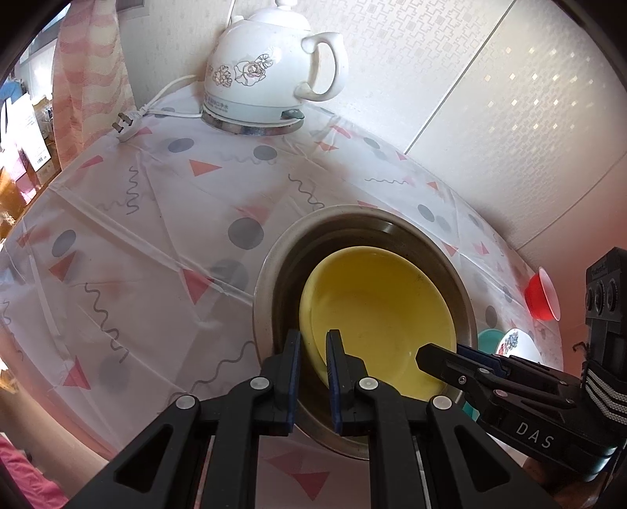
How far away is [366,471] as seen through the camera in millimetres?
135

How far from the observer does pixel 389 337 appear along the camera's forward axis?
0.172 metres

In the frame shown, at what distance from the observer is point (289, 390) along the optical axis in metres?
0.077

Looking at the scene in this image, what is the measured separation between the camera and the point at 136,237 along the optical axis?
0.160 metres

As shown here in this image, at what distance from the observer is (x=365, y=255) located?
16.6 cm

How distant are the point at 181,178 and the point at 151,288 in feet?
0.384

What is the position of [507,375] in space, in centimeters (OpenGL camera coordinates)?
(13.3, -6.9, -11.2)

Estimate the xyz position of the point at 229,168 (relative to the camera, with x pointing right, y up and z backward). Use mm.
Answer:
(-85, 109, -224)

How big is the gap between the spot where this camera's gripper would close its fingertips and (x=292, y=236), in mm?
60

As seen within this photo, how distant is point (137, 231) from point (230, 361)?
0.436 feet

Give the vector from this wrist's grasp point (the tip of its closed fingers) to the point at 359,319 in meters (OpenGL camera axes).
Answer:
(0.035, 0.002, -0.040)

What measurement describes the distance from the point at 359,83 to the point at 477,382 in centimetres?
42.2

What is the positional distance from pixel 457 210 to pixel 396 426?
0.401 meters

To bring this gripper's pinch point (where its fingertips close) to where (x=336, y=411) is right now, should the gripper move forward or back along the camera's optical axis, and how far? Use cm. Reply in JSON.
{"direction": "back", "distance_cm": 6.1}

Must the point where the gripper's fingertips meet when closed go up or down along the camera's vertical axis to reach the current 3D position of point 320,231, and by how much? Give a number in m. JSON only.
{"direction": "up", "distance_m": 0.063}

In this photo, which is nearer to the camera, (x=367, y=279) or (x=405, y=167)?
(x=367, y=279)

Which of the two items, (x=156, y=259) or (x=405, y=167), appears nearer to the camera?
(x=156, y=259)

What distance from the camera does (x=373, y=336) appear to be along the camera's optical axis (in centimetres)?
16.8

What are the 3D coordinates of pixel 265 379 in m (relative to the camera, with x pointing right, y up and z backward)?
(-0.017, -0.039, -0.081)

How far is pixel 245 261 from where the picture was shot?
0.184 metres

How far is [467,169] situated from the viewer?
358mm

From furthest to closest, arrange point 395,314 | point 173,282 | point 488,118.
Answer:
1. point 488,118
2. point 395,314
3. point 173,282

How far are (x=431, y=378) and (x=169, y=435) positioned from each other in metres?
0.162

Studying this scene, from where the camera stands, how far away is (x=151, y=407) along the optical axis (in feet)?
0.370

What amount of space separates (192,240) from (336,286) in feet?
0.389

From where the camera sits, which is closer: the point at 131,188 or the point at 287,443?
the point at 287,443

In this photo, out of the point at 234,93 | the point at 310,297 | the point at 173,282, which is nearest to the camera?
the point at 310,297
